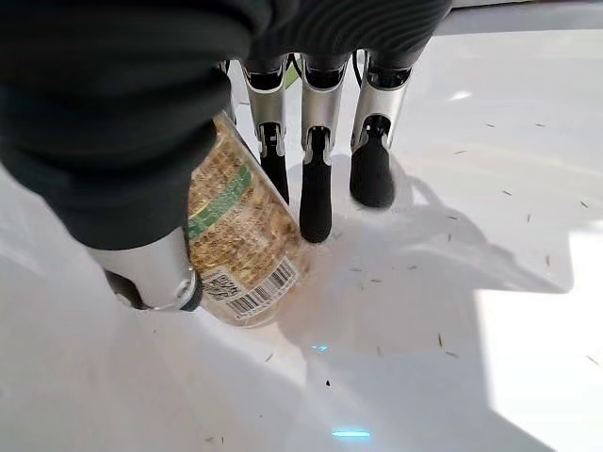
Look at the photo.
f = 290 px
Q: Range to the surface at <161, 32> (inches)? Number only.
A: 1.6
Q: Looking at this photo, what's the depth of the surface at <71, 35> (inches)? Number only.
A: 1.6
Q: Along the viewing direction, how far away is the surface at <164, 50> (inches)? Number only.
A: 1.7
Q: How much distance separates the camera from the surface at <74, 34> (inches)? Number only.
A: 1.6
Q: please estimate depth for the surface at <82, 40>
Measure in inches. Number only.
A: 1.6
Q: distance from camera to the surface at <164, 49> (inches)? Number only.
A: 1.7
